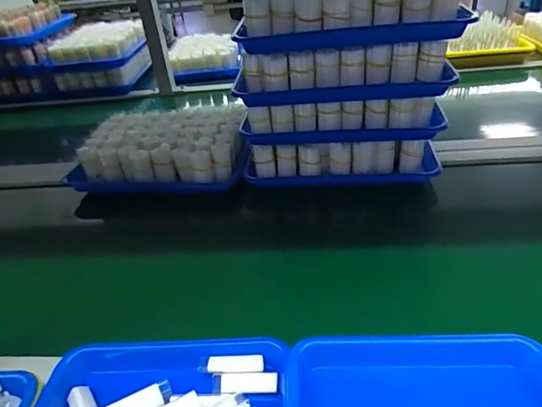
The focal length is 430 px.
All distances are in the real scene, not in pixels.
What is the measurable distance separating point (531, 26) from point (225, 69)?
0.920 m

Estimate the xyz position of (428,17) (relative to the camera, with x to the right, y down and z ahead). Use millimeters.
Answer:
(220, -260, 599)

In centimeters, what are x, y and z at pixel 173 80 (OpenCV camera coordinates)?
(-28.5, -36.0, 125.0)

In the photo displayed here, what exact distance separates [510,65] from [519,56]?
32 millimetres

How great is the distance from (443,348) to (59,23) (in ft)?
4.794

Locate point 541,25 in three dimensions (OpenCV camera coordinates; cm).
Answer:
(78.9, -51.9, 125.1)

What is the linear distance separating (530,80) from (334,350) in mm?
1216

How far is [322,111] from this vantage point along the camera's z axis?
0.687 metres

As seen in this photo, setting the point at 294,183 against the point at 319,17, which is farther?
the point at 294,183

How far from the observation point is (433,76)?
2.097 ft

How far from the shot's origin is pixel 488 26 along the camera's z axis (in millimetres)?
1212

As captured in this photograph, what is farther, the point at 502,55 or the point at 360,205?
the point at 502,55

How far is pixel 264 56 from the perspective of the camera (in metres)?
0.634

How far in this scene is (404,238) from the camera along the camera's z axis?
2.841 ft

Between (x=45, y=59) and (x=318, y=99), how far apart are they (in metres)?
1.008

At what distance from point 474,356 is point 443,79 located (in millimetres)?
405

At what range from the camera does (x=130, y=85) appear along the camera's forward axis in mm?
1295

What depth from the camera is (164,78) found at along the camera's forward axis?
1235mm

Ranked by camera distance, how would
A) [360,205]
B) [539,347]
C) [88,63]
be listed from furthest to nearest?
[88,63], [360,205], [539,347]

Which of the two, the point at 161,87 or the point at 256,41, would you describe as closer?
the point at 256,41

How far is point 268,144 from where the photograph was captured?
0.726 meters

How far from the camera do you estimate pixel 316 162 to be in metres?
0.734

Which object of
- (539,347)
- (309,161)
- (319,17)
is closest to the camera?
(539,347)
